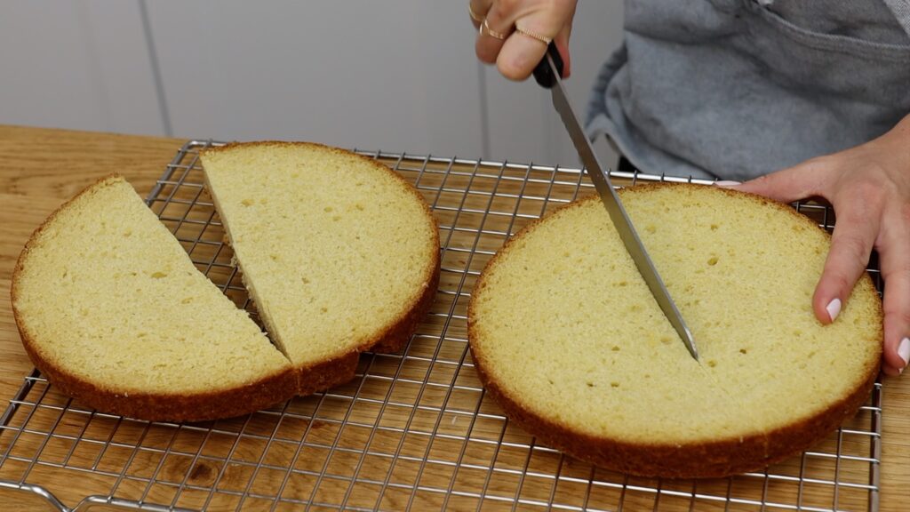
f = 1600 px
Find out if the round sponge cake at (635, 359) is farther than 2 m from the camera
No.
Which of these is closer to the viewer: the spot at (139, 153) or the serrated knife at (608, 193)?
The serrated knife at (608, 193).
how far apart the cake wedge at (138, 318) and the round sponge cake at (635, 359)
Approximately 0.271 m.
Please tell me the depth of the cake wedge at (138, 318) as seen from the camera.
Approximately 0.870 m.
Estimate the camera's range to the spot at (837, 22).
Approximately 0.983 m.
